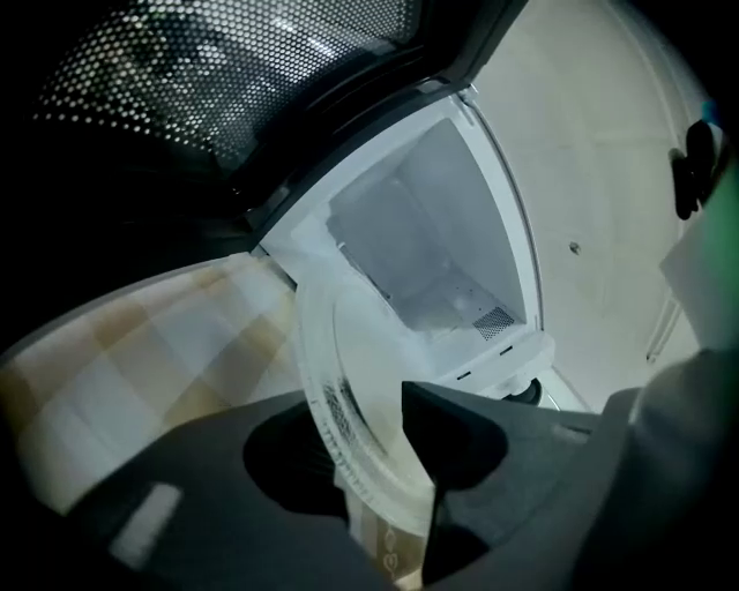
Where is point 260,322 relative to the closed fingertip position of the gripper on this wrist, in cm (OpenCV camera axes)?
(-9.3, -3.3, 1.0)

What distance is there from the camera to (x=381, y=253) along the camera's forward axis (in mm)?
404

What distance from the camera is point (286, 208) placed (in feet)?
0.383

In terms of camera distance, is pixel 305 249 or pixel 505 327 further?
pixel 505 327

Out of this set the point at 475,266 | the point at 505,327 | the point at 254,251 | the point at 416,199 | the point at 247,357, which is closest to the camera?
the point at 247,357

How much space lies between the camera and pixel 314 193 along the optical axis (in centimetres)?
12.3

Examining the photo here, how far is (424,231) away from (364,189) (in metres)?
0.163

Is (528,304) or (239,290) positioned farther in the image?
(528,304)

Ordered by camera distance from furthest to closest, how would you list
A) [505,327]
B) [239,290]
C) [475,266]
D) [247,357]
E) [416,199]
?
[416,199] → [475,266] → [505,327] → [239,290] → [247,357]

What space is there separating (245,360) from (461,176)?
25.2 centimetres

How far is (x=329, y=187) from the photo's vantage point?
124 millimetres

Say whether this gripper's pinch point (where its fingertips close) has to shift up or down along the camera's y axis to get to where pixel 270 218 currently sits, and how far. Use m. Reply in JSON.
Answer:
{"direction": "up", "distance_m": 0.111}

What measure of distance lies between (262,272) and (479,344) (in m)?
0.299

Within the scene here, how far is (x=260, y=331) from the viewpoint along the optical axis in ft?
0.380

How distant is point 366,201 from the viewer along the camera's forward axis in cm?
35.0

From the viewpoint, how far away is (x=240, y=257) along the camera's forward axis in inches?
4.89

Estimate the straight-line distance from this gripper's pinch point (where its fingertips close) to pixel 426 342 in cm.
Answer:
22.2

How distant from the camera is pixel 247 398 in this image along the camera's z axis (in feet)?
0.264

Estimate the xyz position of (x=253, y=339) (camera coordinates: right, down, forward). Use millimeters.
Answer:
(-82, 30, 107)

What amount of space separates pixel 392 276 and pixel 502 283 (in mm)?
256

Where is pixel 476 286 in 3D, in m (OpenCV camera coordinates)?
(0.213, -0.020, 0.321)

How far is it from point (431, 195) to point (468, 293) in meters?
0.202

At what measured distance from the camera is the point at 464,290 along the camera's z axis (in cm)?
33.7

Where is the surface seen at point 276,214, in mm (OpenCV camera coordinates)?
(-70, -61, 113)

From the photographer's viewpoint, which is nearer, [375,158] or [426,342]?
[375,158]

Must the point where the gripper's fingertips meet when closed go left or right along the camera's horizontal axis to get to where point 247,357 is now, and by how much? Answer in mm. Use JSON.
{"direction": "left", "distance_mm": 88}

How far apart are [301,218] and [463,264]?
337 mm
